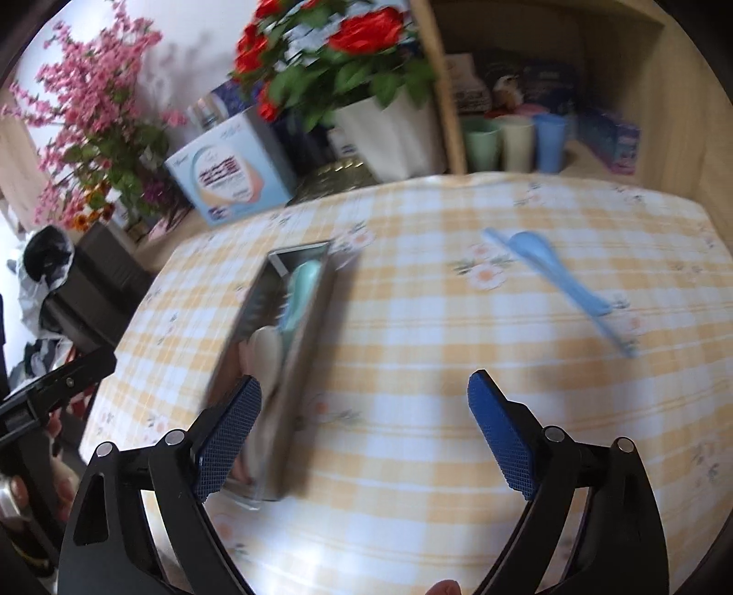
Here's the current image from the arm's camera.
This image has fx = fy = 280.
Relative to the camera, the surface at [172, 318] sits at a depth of forty-one centimetres.
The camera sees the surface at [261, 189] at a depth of fifty-seven centimetres.
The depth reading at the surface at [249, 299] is thirty-one centimetres.
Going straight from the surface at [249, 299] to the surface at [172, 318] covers twenty-three centimetres.
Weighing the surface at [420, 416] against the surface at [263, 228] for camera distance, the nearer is the surface at [420, 416].
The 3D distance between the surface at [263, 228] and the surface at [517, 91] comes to fifty-eight centimetres.
